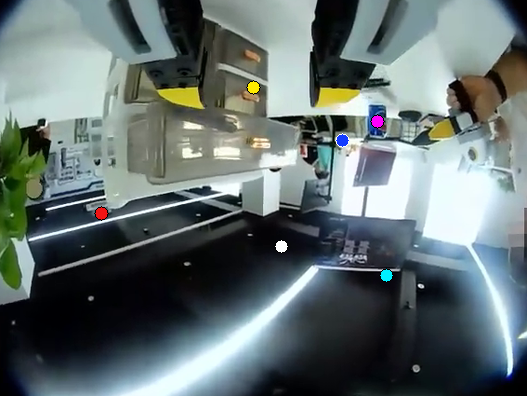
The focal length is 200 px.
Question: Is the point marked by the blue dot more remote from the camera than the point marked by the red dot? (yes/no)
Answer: No.

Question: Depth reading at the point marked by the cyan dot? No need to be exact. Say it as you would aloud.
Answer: Two hundred seventy-seven centimetres.

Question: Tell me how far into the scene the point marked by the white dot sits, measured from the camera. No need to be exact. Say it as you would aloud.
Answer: Three hundred sixty-eight centimetres.

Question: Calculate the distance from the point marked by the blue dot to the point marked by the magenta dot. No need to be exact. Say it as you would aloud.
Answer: One hundred eighty-seven centimetres.

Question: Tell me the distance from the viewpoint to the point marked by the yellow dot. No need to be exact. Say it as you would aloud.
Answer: Twenty-six centimetres.

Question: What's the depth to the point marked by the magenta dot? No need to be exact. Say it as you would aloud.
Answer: Fifty-two centimetres.

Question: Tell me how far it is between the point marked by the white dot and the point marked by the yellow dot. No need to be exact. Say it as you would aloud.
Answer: Three hundred sixty-one centimetres.

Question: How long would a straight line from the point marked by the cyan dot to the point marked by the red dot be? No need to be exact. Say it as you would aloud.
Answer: Six hundred fifty centimetres.

